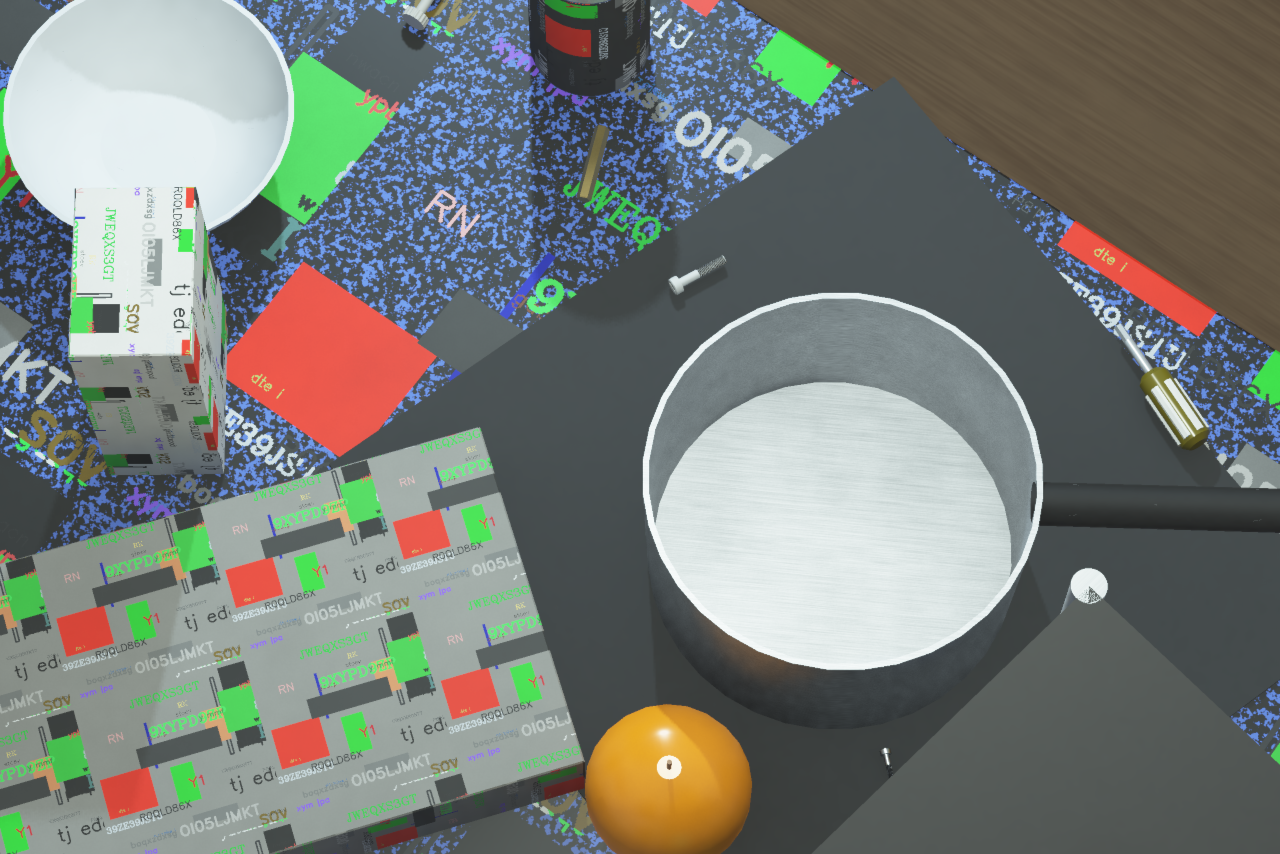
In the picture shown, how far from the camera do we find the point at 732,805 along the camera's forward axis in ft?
6.615

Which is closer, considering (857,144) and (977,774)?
(977,774)

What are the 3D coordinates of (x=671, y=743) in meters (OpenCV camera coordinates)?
(0.016, 0.157, 2.012)

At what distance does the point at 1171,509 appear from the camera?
6.573 ft

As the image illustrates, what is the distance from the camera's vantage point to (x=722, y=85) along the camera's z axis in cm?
222.4

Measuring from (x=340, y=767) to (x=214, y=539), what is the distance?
0.138 meters

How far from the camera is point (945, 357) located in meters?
2.080

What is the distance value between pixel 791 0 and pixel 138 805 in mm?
1186

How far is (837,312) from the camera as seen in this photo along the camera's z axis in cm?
207.0

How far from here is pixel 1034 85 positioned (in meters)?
3.011

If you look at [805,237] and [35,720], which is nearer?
[35,720]

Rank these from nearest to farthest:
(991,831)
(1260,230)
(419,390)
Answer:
(991,831) → (419,390) → (1260,230)

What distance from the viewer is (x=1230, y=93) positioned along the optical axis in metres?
3.009

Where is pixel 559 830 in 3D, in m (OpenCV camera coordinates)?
(-0.041, 0.207, 2.077)

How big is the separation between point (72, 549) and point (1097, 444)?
0.541 metres

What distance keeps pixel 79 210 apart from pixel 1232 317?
1176 mm

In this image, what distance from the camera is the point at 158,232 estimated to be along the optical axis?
2.004m
